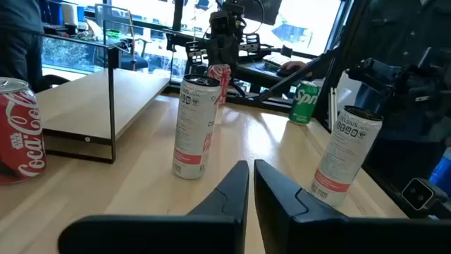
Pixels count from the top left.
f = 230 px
In the camera's image, would moving the red Coca-Cola can at pixel (22,152) straight to the left head it toward the white can at pixel (359,123)? Answer: No.
Of the red Coca-Cola can at pixel (22,152) and the white can at pixel (359,123), how many sit further left in the photo than the white can at pixel (359,123): one or none? Answer: One.
